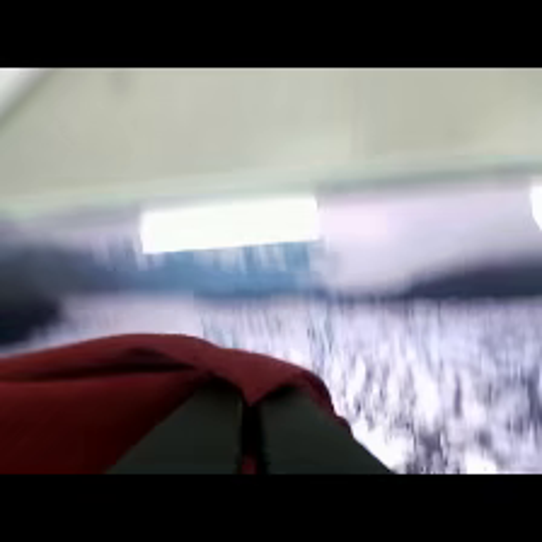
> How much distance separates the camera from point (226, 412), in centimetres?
Roughly 12.5 cm.
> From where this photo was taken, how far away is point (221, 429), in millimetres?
Close to 115 mm.
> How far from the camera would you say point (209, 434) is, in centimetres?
It's roughly 11.1 cm from the lens.
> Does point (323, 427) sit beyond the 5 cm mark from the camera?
Yes
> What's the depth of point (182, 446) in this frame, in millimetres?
Around 105 mm.
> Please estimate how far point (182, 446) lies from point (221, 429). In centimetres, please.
Just about 1.2 cm.
